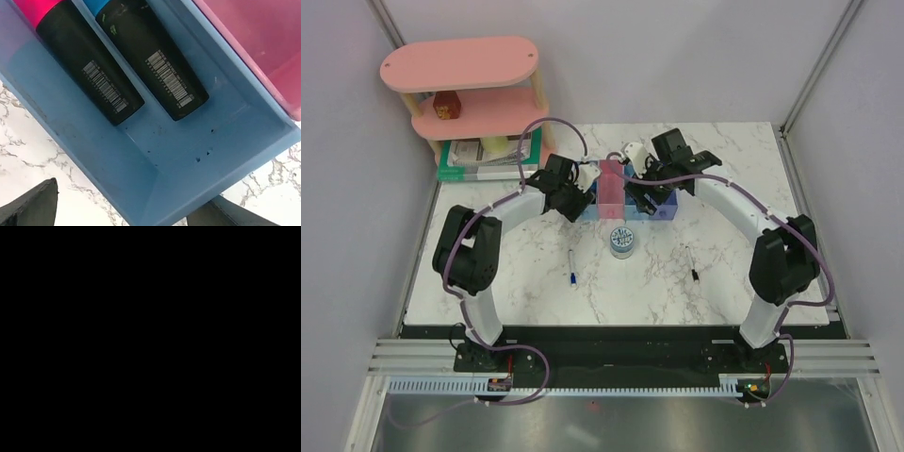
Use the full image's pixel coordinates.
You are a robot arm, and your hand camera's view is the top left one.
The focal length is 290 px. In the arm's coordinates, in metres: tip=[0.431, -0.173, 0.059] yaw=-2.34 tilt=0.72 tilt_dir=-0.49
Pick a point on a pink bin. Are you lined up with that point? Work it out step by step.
Pink bin: at (280, 31)
Going straight down, the gripper lands at: (119, 185)
Offset right in the picture ≈ 0.080 m
Offset up in the picture ≈ 0.079 m
Picture right, in the arm's axes = (cos(yaw), sin(yaw)) = (cos(-2.34), sin(-2.34)) = (-0.696, -0.718)
Picture up, in the arm's axes = (-sin(yaw), cos(yaw)) = (0.718, -0.696)
Move = offset right × picture right + offset up × picture up = 0.080 × (-0.696, -0.718) + 0.079 × (0.718, -0.696) = (0.001, -0.112) m
Target = tip + move = (0.431, -0.173) + (0.001, -0.112) = (0.432, -0.285) m
Distance to move = √(0.001² + (-0.112)²) = 0.112 m
Lined up (within 0.02 m)? 0.112 ≥ 0.02, so no
